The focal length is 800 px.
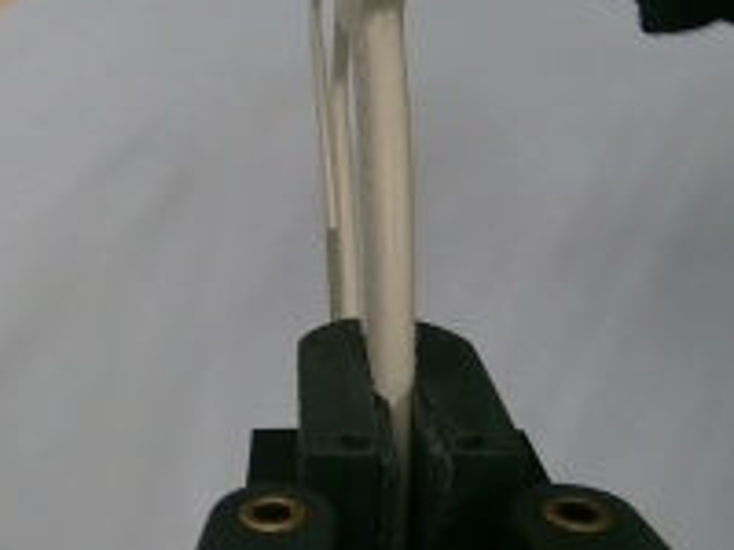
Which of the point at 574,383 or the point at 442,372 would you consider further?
the point at 574,383

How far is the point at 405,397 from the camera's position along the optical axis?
3.65 inches

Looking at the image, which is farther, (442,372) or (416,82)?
(416,82)

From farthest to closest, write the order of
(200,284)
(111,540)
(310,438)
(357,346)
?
(200,284) > (111,540) > (357,346) > (310,438)

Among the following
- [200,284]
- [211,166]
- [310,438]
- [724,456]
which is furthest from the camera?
[211,166]

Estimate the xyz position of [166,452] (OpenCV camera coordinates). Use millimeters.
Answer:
(-71, 63, 275)

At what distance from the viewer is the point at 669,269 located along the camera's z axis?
350mm

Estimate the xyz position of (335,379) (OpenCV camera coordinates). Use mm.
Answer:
(-4, 12, 94)

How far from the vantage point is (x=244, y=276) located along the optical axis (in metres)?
0.333

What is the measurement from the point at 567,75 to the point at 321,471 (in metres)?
0.399

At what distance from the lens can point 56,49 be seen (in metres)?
0.435

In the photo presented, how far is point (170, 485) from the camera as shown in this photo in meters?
0.266

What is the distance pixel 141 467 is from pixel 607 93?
30.5 centimetres

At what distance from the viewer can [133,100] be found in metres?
0.409

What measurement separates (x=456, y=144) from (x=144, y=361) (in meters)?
0.189

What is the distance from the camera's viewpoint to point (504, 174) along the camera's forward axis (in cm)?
38.6

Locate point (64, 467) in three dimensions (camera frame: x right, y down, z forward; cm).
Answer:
(-10.7, 6.8, 26.8)

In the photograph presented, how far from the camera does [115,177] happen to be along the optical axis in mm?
370

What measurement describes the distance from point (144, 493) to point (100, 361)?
0.061 m

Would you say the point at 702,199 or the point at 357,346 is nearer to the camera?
the point at 357,346

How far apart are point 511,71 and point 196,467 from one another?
279 millimetres

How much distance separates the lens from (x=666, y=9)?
0.167 m

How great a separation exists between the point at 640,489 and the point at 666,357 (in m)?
0.061
